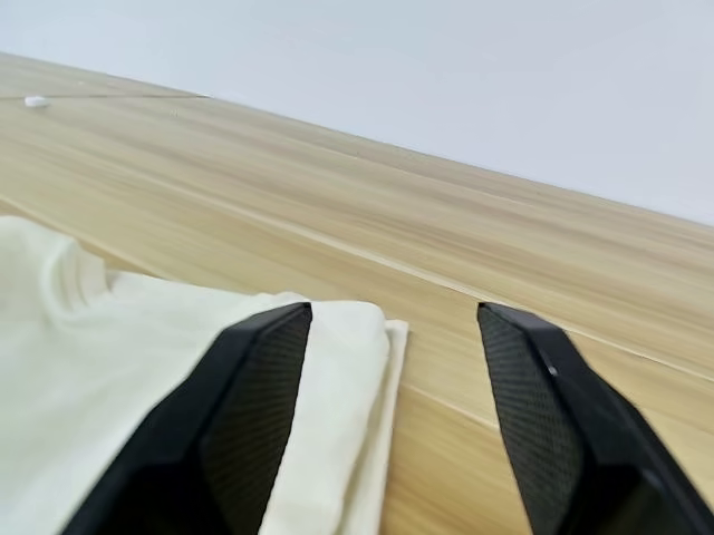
<question>Is point (505, 330) at a shallower depth than point (158, 112)?</question>
<answer>Yes.</answer>
<question>How far does point (406, 440) sit from point (158, 112)? I need it in millimetres. A rough figure will do.</question>
<answer>672</answer>
<question>Distance, point (505, 330) to point (456, 318)? I need it in millimetres. A rough figure will do.</question>
<answer>175</answer>
<question>Point (532, 222) is how far from the camera? I need it in millimetres. A rough figure will do.</question>
<answer>413</answer>
<question>Tell me the distance from the viewpoint to point (522, 105). I need it in millimetres. A rough figure will do.</question>
<answer>450</answer>
<question>What depth would a depth sensor at the camera report for point (456, 318)? I need it in millimetres. A rough figure will do.</question>
<answer>252</answer>
